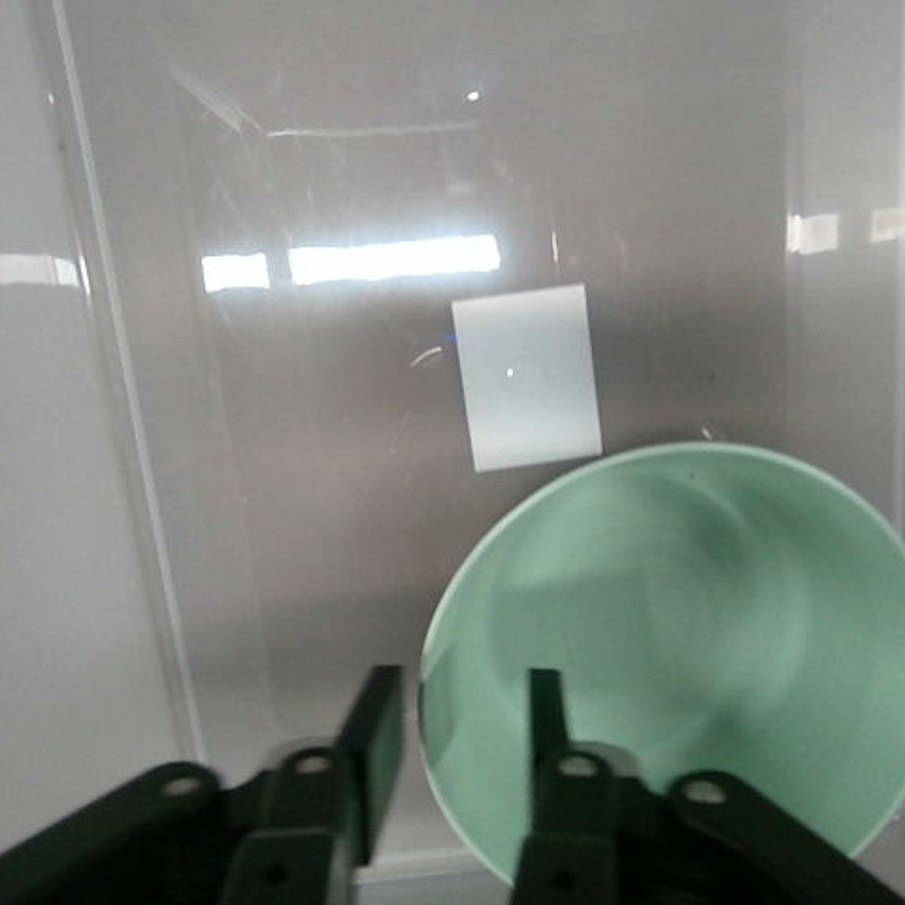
[INFO] the pale green bowl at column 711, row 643 left-right relation to gripper: right
[INFO] end effector to the pale green bowl axial: 5.0 cm
[INFO] forward distance from the gripper tips along the approach axis to the white label: 3.9 cm
[INFO] tool-frame up/down offset to the pale green bowl: 0.4 cm up
[INFO] left or right from the fingertips to the white label: right
